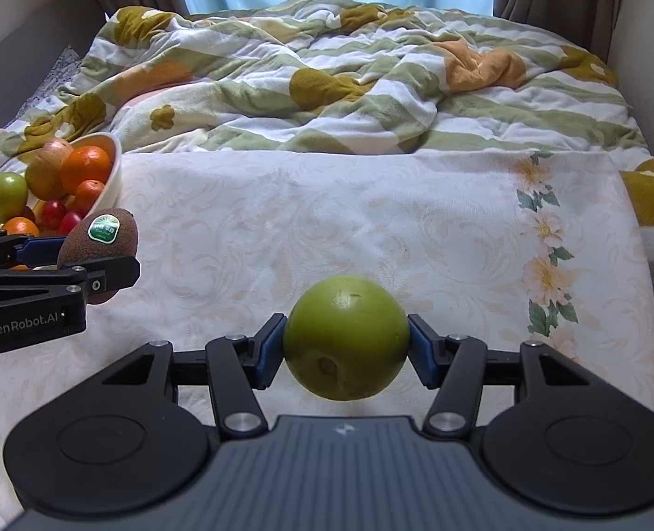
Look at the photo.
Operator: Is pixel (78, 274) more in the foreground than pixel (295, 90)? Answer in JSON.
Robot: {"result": true}
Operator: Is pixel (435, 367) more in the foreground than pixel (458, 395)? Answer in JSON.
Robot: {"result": false}
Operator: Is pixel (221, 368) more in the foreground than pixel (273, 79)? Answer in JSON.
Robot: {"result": true}
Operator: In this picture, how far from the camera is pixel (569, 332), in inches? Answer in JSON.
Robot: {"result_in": 6.8}
